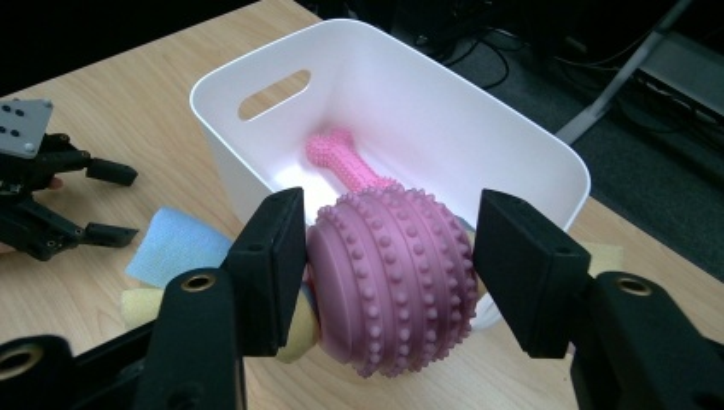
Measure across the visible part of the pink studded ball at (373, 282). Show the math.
True size ≈ 4.3 cm
Edges: (314, 293), (471, 266)
Apparent size = √((471 - 314)² + (293 - 266)²) = 159 px
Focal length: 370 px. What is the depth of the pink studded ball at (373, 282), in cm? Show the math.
Distance = focal length × true size / apparent size = 370 × 4.3 / 159 = 10.0 cm
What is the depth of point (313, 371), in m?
0.30
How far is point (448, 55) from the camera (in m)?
1.68
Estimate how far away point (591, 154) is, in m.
1.43
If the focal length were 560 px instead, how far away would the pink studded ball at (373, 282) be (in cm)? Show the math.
Distance = focal length × true size / apparent size = 560 × 4.3 / 159 = 15.1 cm
